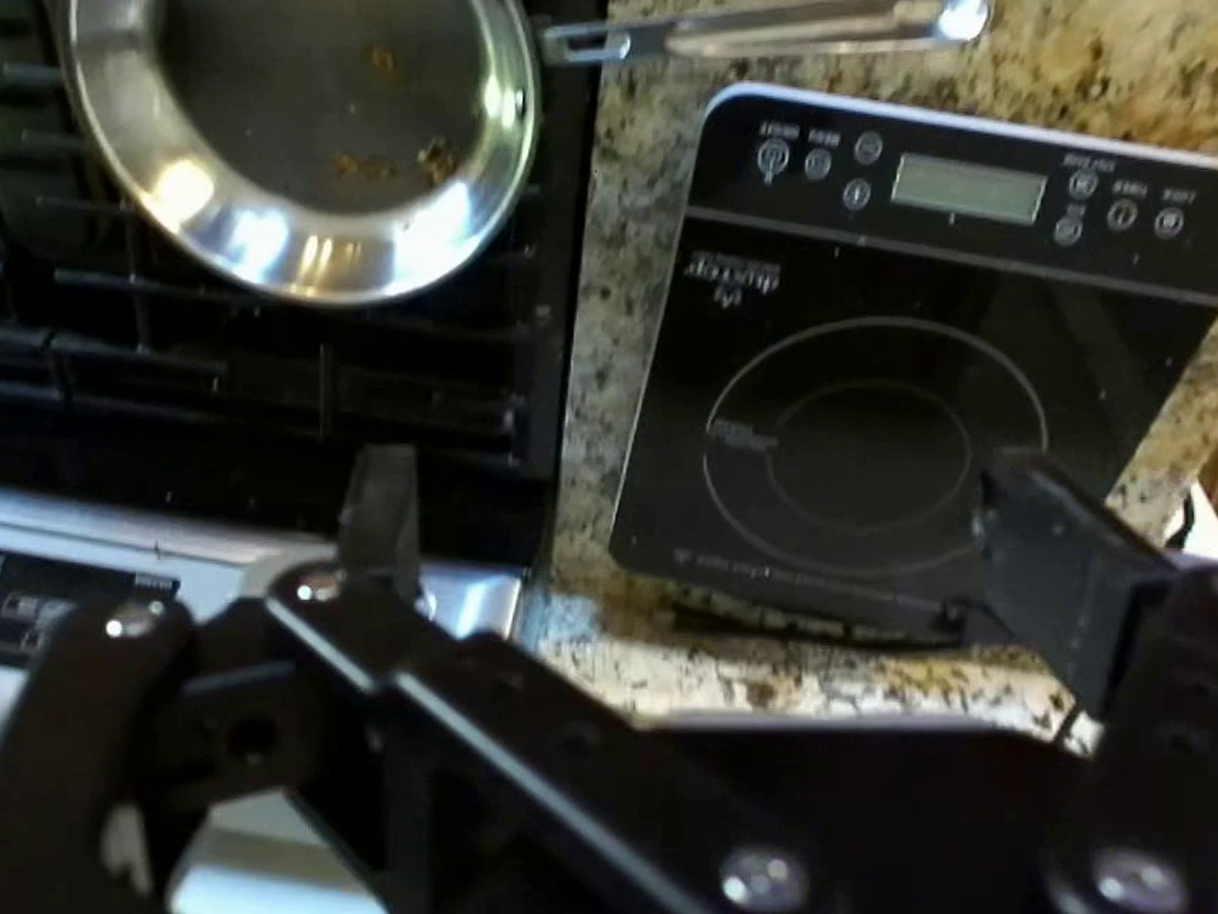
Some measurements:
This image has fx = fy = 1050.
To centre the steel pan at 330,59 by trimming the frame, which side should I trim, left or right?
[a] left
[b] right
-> [b]
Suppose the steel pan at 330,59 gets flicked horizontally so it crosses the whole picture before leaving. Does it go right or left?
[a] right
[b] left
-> [a]
